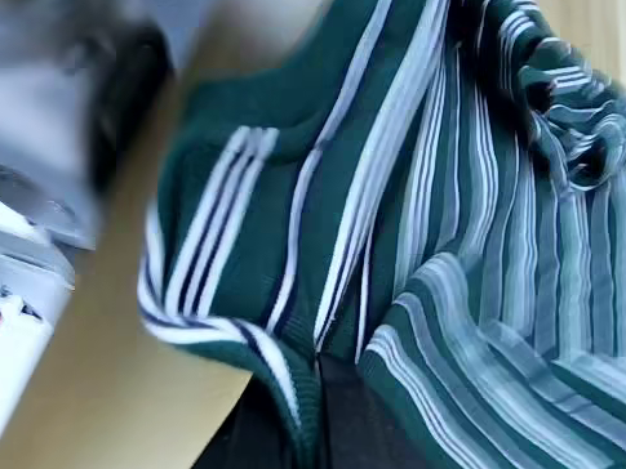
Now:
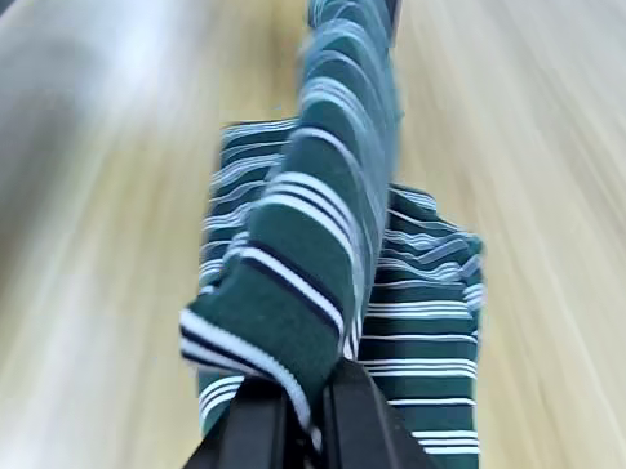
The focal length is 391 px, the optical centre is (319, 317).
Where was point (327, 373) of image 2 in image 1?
on the gripper
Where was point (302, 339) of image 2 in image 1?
moved
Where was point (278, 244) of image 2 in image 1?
moved
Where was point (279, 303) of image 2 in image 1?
moved
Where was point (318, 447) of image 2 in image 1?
on the gripper
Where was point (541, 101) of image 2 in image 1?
out of view
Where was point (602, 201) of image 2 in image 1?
out of view
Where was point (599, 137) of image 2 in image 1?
out of view
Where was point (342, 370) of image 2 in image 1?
on the gripper
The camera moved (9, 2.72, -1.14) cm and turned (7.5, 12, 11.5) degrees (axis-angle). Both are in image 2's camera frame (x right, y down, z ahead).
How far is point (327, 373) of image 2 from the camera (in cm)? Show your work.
In image 1: it moves with the camera, so can't triangulate
Estimated depth ≈ 8.1 cm
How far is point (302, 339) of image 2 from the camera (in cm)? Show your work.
In image 1: it moved, so can't triangulate
Estimated depth ≈ 7.9 cm
